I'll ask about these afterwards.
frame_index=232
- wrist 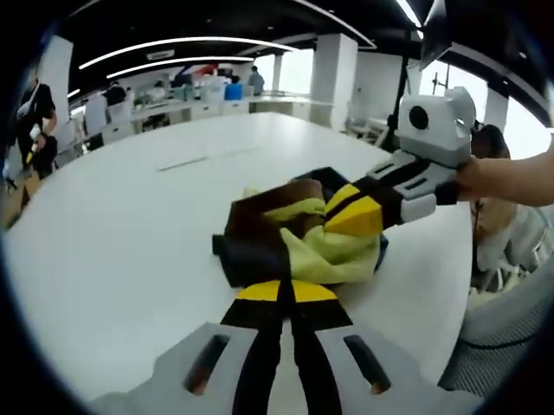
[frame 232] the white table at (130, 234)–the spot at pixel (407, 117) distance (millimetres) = 374
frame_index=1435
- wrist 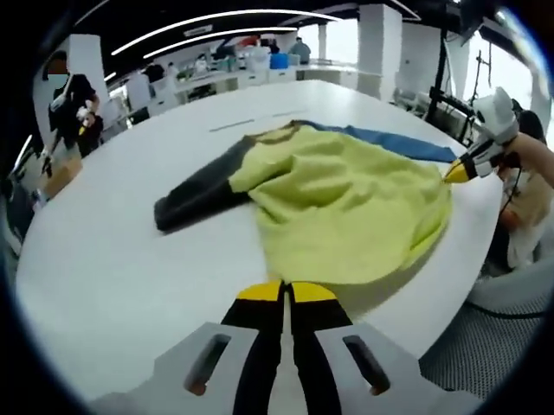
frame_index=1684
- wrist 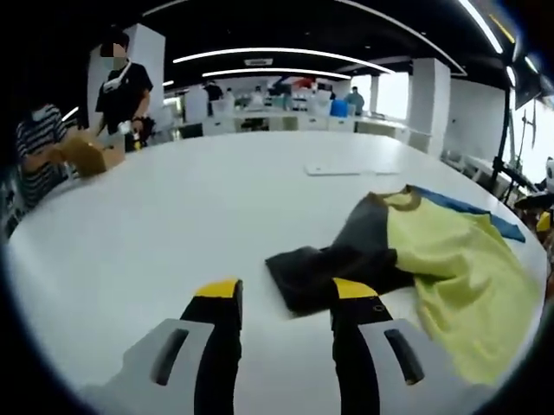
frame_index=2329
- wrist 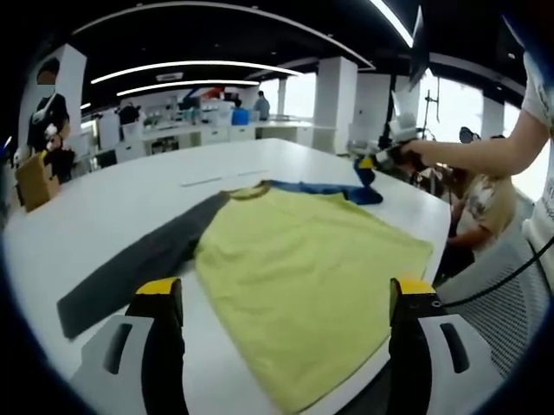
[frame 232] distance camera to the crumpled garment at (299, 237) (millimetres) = 139
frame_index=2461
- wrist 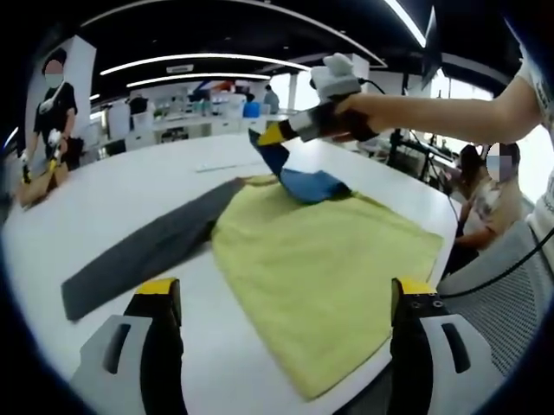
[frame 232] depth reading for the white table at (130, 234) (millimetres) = 195
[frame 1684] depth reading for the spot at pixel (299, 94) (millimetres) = 5063
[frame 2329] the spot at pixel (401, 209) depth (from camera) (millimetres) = 426
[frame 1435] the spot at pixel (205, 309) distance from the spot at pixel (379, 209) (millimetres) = 225
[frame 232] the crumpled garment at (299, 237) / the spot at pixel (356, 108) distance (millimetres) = 4731
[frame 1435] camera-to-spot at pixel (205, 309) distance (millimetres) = 141
